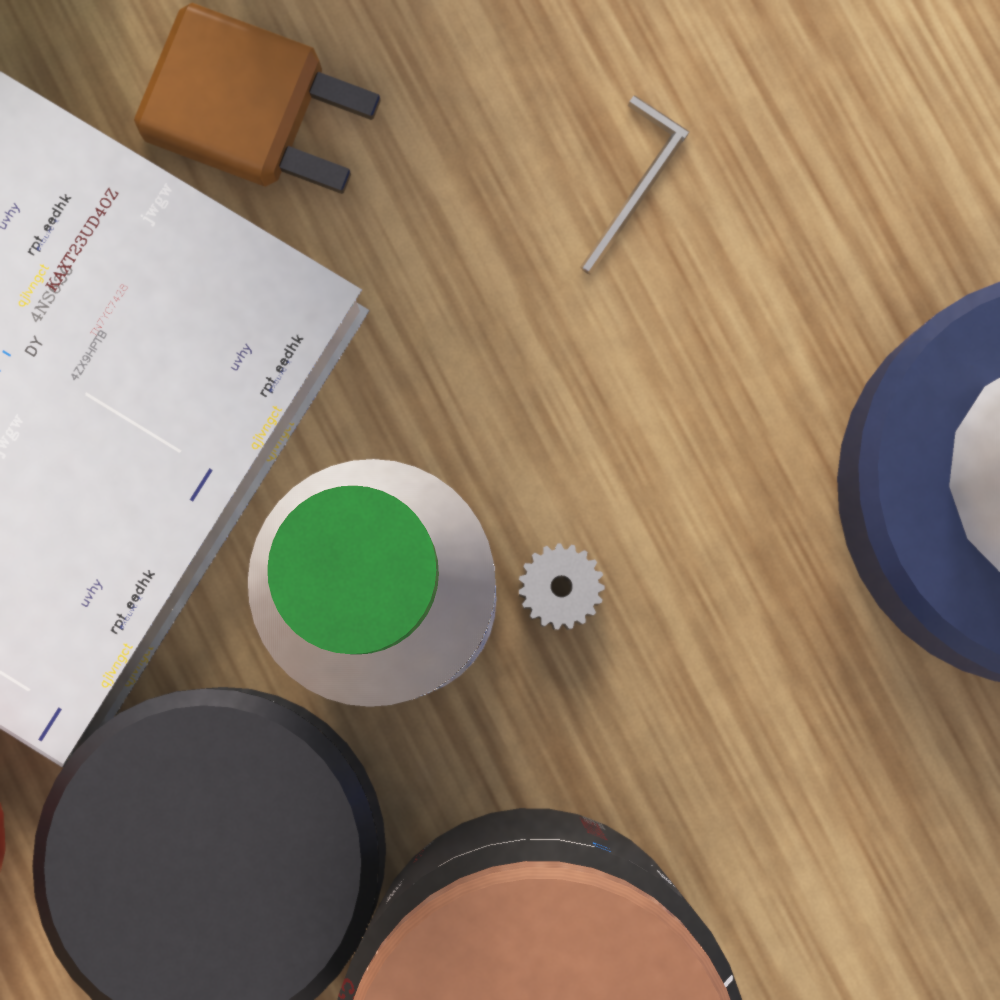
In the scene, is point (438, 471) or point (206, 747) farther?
point (438, 471)

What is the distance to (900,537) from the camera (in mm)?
419

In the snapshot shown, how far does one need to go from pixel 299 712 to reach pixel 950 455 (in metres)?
0.175

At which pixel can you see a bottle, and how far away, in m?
[372, 583], 0.300 m

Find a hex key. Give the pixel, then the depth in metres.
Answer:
(642, 184), 0.460 metres

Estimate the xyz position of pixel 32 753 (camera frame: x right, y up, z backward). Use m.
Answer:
(-0.124, -0.067, -0.448)

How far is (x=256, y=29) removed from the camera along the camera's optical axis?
45.3 cm

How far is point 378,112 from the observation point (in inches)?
18.31

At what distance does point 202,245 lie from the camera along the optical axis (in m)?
0.434

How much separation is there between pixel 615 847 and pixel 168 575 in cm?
13.3

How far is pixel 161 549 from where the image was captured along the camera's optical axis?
42.7 centimetres

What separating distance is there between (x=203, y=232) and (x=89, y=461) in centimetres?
6.6

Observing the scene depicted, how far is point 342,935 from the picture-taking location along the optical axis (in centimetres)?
40.9

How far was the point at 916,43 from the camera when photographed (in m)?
0.467

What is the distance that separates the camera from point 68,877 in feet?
1.347

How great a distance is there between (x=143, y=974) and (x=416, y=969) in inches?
3.99

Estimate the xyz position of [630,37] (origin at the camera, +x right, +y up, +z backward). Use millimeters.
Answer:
(36, 128, -467)

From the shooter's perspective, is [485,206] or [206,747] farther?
[485,206]
